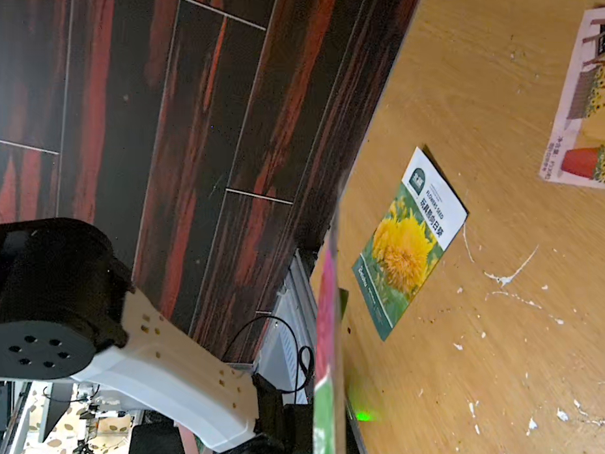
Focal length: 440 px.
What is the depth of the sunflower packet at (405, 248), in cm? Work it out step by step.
Real span ≈ 17.1 cm
Edge pixels: (371, 315), (443, 178)
Apparent span = √((443 − 371)² + (315 − 178)²) = 155 px
Distance from the camera = focal length × real span ÷ apparent span = 440 × 17.1 ÷ 155 = 48.5 cm
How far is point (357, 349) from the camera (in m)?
0.537
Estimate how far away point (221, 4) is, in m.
0.547
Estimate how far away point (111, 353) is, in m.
0.311
